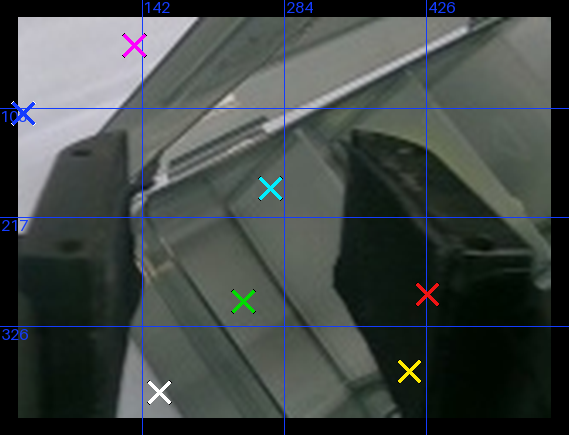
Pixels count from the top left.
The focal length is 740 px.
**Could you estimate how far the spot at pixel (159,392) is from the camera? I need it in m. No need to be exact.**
0.18 meters

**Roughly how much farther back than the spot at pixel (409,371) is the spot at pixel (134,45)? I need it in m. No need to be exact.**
0.13 meters

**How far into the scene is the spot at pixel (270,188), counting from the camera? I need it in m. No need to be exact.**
0.20 meters

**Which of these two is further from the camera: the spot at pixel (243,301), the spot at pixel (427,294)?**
The spot at pixel (243,301)

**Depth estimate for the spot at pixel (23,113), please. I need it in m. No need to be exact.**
0.19 meters

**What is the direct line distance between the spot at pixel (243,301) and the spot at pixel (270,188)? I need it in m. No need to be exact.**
0.03 meters

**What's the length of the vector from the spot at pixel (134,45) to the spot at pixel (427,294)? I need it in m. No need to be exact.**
0.16 meters

